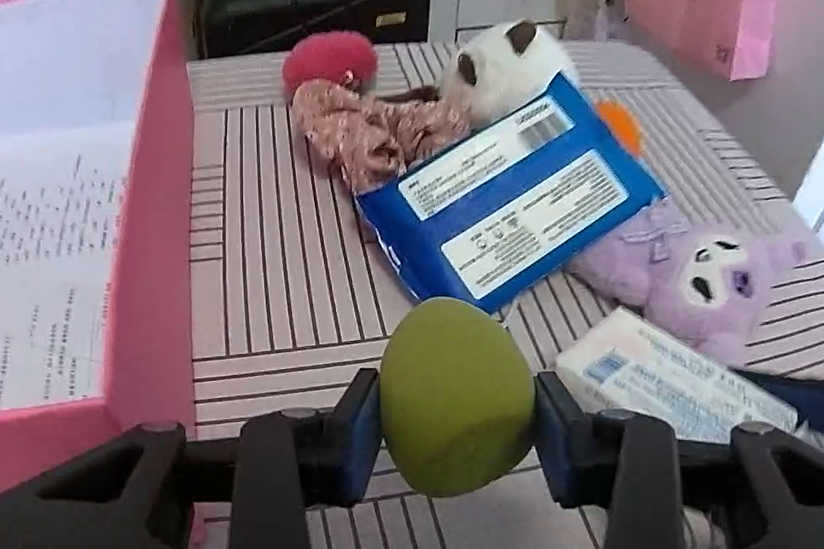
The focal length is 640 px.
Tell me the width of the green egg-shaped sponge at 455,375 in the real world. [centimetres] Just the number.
3.4
